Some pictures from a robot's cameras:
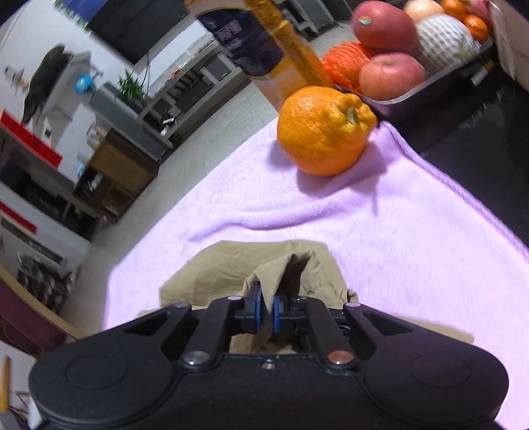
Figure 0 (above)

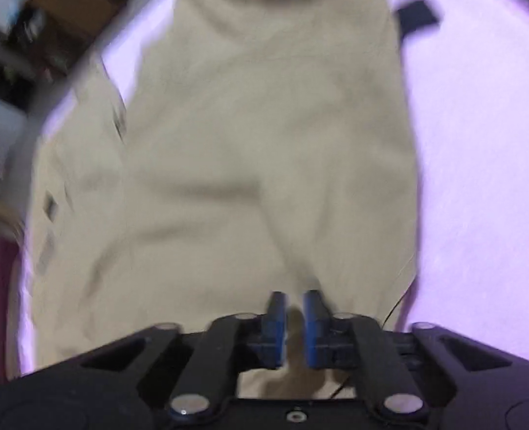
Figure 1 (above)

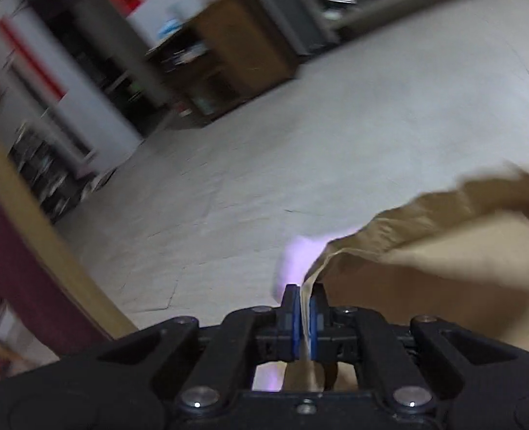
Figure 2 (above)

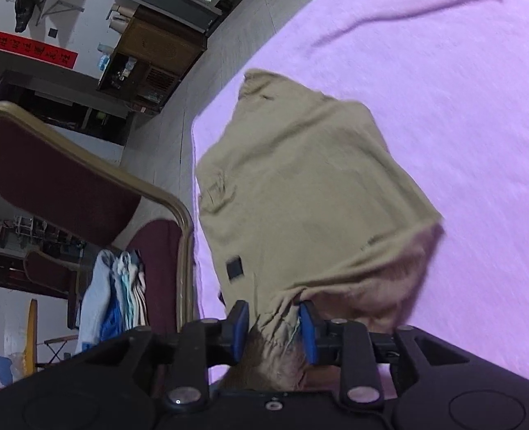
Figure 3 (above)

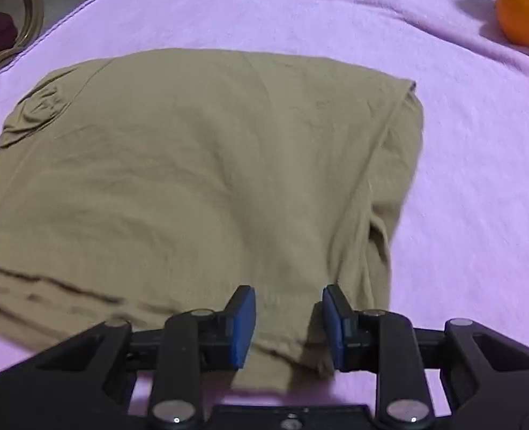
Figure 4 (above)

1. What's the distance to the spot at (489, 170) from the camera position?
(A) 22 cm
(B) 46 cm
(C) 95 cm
A
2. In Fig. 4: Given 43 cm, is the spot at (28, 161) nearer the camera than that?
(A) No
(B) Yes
B
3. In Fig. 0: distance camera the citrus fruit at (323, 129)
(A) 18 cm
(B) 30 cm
A
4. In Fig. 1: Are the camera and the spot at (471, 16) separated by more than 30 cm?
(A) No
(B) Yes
A
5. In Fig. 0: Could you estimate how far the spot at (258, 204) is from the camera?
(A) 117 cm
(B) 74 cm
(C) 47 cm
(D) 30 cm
D
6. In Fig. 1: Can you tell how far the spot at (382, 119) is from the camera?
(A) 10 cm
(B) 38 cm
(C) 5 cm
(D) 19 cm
D
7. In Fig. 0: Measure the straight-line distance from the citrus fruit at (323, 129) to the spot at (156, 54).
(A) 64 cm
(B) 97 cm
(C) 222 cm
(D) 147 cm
C
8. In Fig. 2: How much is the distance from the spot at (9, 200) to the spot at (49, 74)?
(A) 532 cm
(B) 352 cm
B
